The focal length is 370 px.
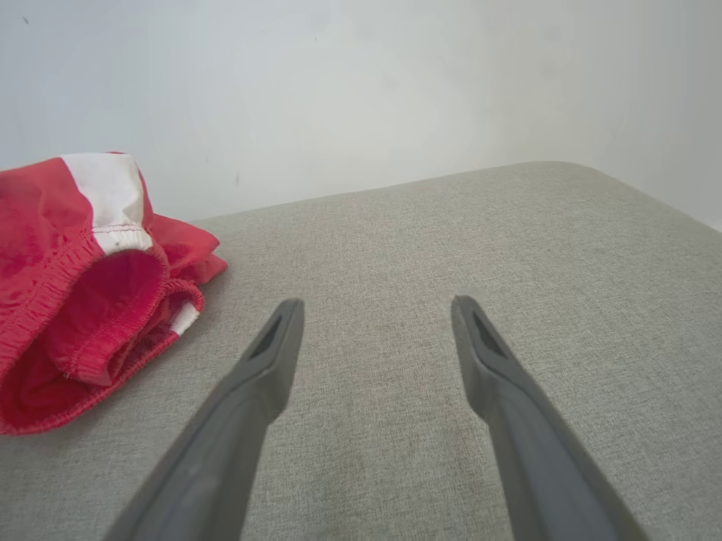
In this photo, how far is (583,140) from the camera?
1.973 feet

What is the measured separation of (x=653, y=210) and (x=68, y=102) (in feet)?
2.397

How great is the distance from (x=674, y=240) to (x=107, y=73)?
0.687m

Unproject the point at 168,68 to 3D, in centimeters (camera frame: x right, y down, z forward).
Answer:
(-25.9, -27.4, 53.4)

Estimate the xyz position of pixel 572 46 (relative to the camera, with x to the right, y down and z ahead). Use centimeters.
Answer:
(31.4, -33.3, 53.9)

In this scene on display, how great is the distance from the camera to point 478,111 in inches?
22.72

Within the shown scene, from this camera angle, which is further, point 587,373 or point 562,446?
point 587,373

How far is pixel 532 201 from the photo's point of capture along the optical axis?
35.1 centimetres

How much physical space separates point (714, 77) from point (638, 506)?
0.754 m

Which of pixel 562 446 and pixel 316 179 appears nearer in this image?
pixel 562 446

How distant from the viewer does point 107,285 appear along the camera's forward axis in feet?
0.709

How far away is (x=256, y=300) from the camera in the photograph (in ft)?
0.882

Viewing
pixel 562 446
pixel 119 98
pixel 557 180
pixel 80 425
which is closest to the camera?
pixel 562 446

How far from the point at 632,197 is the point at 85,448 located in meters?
0.469

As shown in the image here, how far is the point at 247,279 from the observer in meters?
0.295

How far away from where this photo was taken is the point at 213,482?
60 millimetres

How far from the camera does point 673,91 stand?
565mm

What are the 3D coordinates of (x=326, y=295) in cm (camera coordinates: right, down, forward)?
(-2.3, 1.8, 26.1)

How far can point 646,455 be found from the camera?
141 millimetres

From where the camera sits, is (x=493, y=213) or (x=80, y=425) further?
(x=493, y=213)

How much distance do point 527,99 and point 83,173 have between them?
1.920ft

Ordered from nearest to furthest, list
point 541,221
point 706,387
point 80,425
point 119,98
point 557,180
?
point 706,387 → point 80,425 → point 541,221 → point 557,180 → point 119,98

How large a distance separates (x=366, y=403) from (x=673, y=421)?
14.5 centimetres
